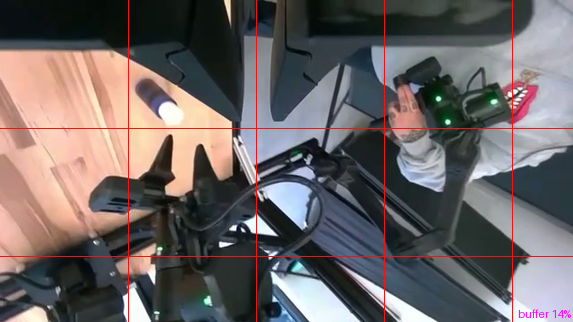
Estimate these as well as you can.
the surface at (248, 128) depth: 1874 mm
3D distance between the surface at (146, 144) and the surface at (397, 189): 2535 mm
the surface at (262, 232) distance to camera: 623 mm
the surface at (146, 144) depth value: 502 mm
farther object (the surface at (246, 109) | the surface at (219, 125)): the surface at (246, 109)
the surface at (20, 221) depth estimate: 430 mm
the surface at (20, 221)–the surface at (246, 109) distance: 1413 mm
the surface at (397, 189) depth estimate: 2657 mm
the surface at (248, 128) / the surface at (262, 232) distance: 1314 mm
